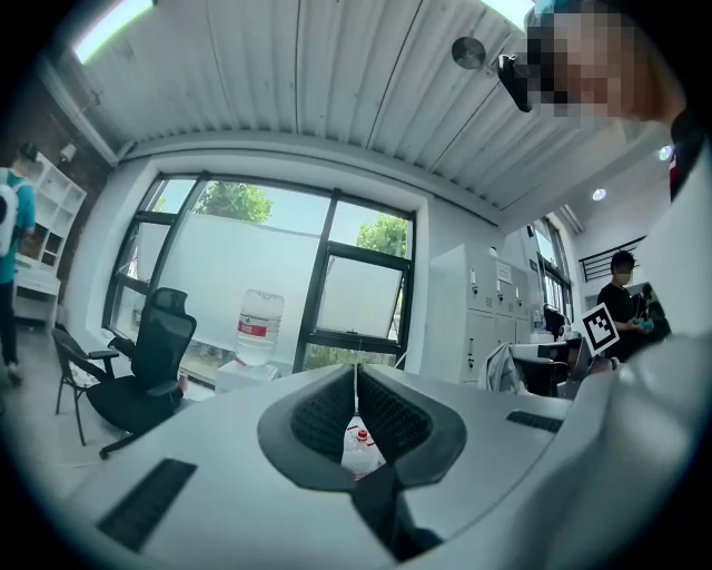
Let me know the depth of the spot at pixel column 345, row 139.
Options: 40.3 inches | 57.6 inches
57.6 inches
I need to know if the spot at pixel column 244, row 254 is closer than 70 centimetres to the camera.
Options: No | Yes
No
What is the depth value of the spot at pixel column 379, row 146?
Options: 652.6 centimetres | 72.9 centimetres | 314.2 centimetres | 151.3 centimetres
151.3 centimetres
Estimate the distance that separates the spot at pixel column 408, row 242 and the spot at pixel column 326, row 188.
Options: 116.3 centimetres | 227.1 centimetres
116.3 centimetres
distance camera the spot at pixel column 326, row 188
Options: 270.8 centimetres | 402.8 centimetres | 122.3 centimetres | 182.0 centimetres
182.0 centimetres
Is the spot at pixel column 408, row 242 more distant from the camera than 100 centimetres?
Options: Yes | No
Yes
